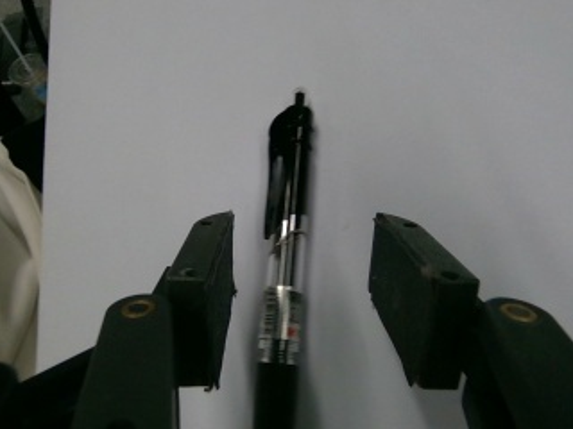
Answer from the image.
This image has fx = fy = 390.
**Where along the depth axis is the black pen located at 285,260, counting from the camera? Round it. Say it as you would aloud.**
Five inches

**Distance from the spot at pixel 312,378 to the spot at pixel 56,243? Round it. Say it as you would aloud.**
Four inches

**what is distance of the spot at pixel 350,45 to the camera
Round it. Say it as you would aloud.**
Six inches

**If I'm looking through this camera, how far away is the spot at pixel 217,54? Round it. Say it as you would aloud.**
Seven inches

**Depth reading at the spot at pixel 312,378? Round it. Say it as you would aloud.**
Five inches

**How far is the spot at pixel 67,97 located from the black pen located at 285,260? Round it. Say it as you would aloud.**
Five inches

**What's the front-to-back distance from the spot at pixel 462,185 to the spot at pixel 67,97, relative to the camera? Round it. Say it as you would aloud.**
One inch

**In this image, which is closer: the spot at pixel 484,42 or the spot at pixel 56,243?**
The spot at pixel 56,243

